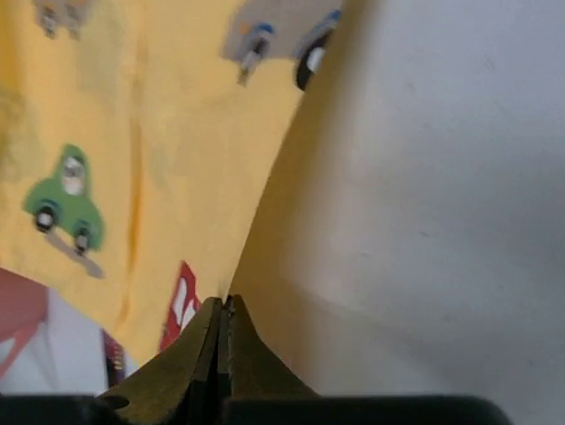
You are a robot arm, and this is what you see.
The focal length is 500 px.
Give me the range from the camera to the point at column 460, row 388.
1. 0.139 meters
2. 0.056 meters
3. 0.088 meters
Answer: 1
Is distance camera to the point at column 233, row 94 smaller than 0.4 meters?
1. No
2. Yes
Answer: 2
How far off is the point at column 274, row 175 from whoever took this picture?
1. 0.182 meters
2. 0.376 meters
3. 0.778 meters
4. 1.608 meters
Answer: 1
what depth is the point at column 411, row 282 at
1. 0.593 meters
2. 0.295 meters
3. 0.147 meters
Answer: 3
depth of the point at column 47, row 104
1. 0.563 meters
2. 0.308 meters
Answer: 2
What depth would a depth sensor at the camera report for the point at column 387, row 371?
1. 0.555 meters
2. 1.048 meters
3. 0.294 meters
4. 0.155 meters
Answer: 4
